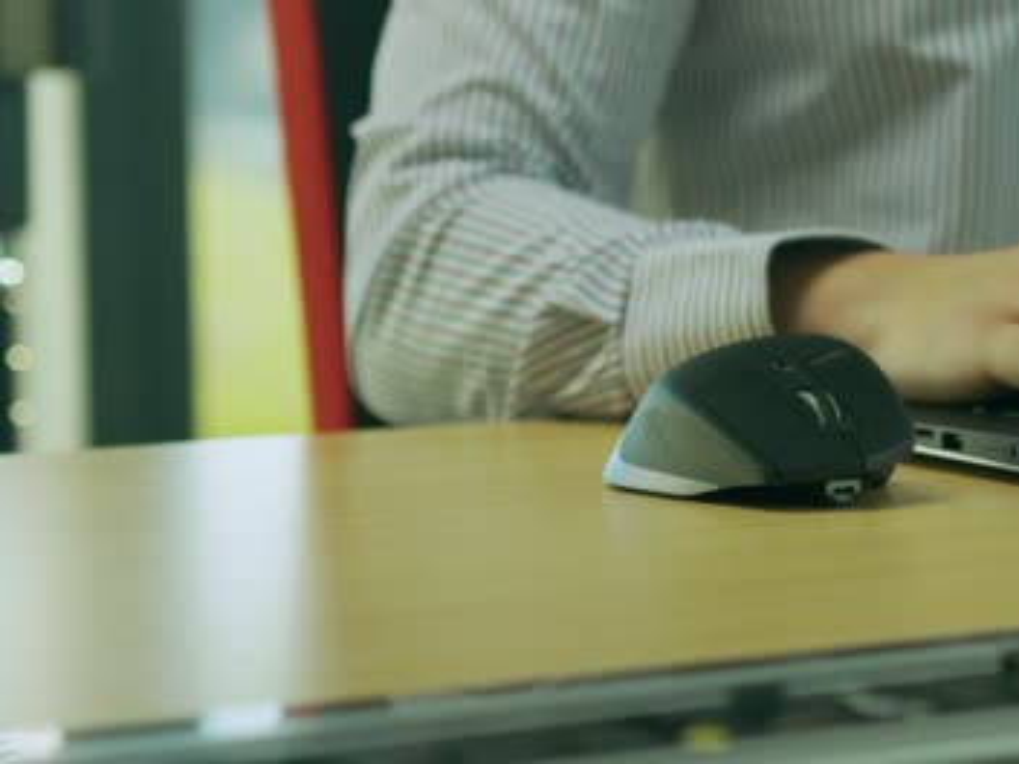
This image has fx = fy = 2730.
From the lens, the shirt cuff is about 120 cm away.
Looking at the spot at pixel (754, 108) and the wireless computer mouse, the one further back is the spot at pixel (754, 108).
Measured point to point, the spot at pixel (754, 108) and the wireless computer mouse at (765, 423) are 70 cm apart.
The distance of the shirt cuff at (707, 296) from the spot at pixel (406, 250) is about 24 cm.
The direct distance between the spot at pixel (343, 389) and the spot at pixel (580, 409) works out to 31 cm.
When the spot at pixel (343, 389) and the spot at pixel (580, 409) are compared by distance to the camera, the closer is the spot at pixel (580, 409).
